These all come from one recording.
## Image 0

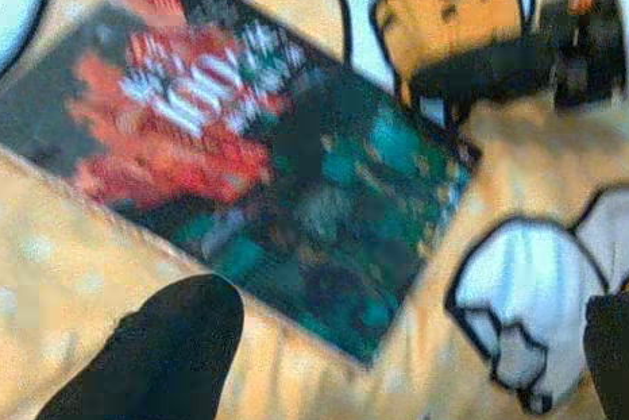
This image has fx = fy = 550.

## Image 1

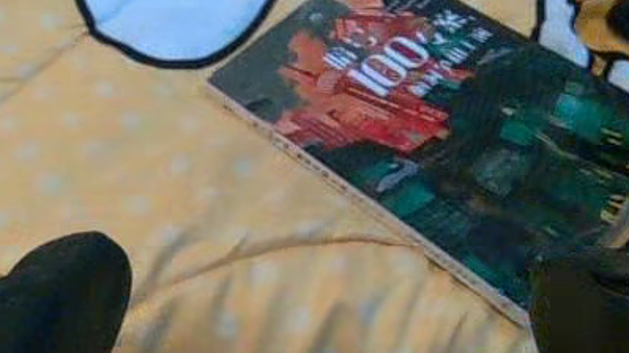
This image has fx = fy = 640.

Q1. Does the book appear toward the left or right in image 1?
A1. Right.

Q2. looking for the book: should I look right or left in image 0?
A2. Left.

